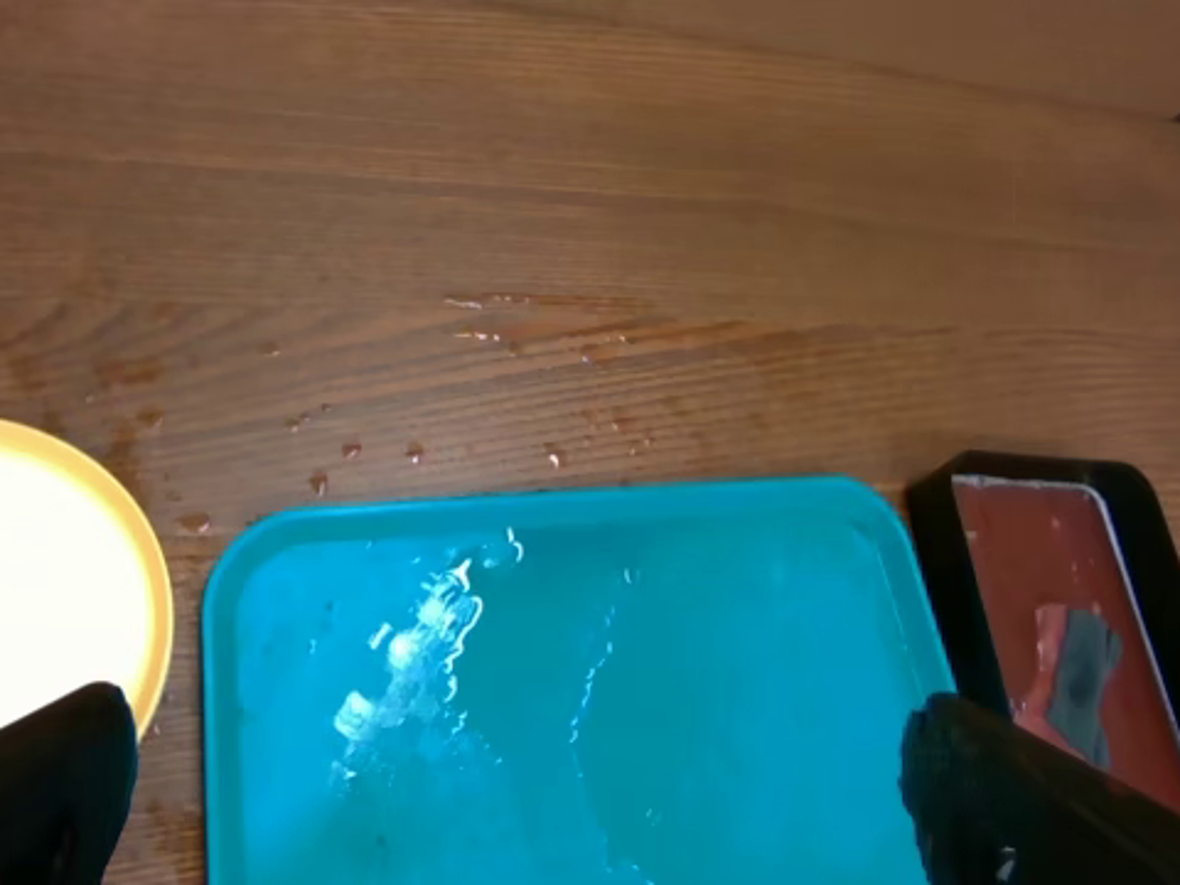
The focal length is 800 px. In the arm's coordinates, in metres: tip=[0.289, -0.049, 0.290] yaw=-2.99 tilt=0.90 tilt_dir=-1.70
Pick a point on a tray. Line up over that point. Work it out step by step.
Tray: pixel (569, 664)
Spot straight below the gripper: (296, 761)
Error right in the picture ≈ 0.131 m
Error up in the picture ≈ 0.050 m
Picture right, in the arm's axes = (cos(yaw), sin(yaw)) = (cos(-2.99), sin(-2.99)) = (-0.989, -0.151)
Picture up, in the arm's axes = (-sin(yaw), cos(yaw)) = (0.151, -0.989)
Move = error right × picture right + error up × picture up = 0.131 × (-0.989, -0.151) + 0.050 × (0.151, -0.989) = (-0.122, -0.069) m
New position = tip + move = (0.289, -0.049) + (-0.122, -0.069) = (0.167, -0.118) m
Distance to move = √((-0.122)² + (-0.069)²) = 0.140 m
Lined up to begin with (within 0.02 m)? 0.140 ≥ 0.02, so no
